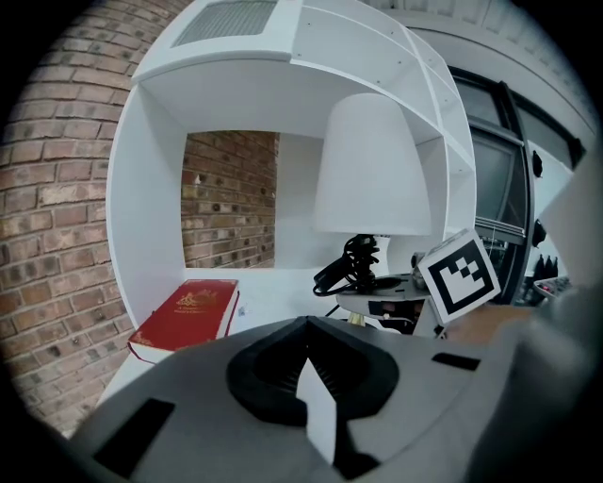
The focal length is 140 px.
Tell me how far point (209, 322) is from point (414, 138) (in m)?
0.662

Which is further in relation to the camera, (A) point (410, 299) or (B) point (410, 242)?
(B) point (410, 242)

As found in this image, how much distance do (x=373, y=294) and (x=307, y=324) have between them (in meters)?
0.100

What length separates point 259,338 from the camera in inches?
2.75

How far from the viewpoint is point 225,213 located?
0.596m

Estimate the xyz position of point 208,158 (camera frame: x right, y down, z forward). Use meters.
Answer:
(-0.384, -0.348, 0.463)

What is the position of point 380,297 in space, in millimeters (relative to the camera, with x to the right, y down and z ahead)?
(89, 63, 147)

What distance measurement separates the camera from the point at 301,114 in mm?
273

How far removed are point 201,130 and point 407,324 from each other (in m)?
0.635

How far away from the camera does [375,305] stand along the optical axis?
15.1cm

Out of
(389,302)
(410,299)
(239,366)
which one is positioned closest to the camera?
(239,366)

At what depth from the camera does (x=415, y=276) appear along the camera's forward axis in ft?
0.421

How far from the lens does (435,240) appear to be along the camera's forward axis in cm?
29.3

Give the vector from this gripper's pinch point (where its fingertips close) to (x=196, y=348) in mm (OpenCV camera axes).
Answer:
(-62, -1, -58)

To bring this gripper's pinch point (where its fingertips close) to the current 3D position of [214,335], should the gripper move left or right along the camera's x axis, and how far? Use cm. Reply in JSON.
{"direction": "left", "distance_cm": 15.5}

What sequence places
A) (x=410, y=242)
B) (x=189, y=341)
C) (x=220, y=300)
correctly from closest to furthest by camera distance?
(x=189, y=341) → (x=220, y=300) → (x=410, y=242)

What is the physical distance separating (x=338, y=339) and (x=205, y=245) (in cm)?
62.6

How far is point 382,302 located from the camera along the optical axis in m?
0.145

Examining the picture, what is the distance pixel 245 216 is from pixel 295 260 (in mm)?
420

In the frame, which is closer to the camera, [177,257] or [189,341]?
[189,341]

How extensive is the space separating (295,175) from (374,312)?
859 millimetres

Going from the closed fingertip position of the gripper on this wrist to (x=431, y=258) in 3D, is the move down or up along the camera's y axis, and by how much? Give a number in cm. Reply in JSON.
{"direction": "up", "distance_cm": 4.0}

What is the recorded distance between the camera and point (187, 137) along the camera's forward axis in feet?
1.179

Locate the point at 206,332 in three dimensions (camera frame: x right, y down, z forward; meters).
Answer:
(-0.164, 0.151, 0.191)

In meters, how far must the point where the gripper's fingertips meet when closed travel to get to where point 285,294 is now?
0.335

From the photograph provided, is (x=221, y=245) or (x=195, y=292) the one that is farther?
(x=221, y=245)

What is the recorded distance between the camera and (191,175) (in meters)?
0.420
